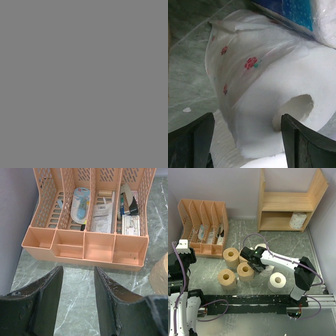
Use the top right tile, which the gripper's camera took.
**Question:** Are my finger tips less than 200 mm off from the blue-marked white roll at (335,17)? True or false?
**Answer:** True.

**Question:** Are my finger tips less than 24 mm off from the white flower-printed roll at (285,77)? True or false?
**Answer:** False.

